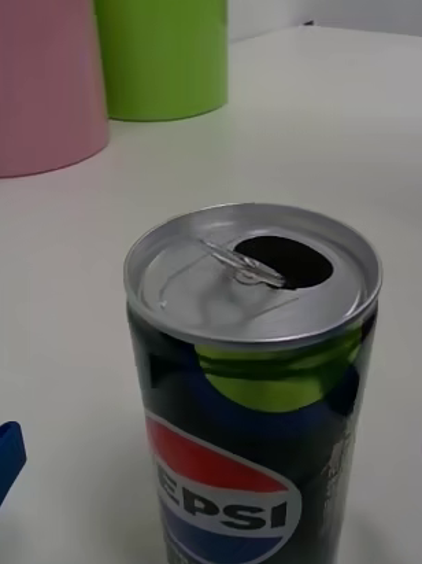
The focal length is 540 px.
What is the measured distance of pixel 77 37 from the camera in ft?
1.310

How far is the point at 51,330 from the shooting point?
10.18 inches

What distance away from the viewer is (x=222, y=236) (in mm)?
122

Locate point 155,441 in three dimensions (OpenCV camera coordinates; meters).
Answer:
(-0.012, 0.035, 0.119)

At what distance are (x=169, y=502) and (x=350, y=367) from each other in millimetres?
58

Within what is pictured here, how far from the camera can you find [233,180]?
1.299 ft

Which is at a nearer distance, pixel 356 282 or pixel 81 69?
pixel 356 282

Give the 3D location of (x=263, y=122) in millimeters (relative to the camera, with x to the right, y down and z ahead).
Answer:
(50, -149, 503)

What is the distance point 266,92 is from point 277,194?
261 millimetres

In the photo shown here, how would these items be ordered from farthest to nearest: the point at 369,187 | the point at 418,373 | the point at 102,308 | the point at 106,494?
the point at 369,187, the point at 102,308, the point at 418,373, the point at 106,494

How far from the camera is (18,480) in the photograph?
18.8 centimetres

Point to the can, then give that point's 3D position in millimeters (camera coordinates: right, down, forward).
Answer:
(254, 416), at (8, 25, 98)

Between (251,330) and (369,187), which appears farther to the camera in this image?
(369,187)

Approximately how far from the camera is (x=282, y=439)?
4.03 inches

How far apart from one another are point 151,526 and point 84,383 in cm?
7.4

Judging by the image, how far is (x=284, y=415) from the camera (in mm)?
99

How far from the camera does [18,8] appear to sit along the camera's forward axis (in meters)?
0.360

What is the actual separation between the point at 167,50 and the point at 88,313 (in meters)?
0.309
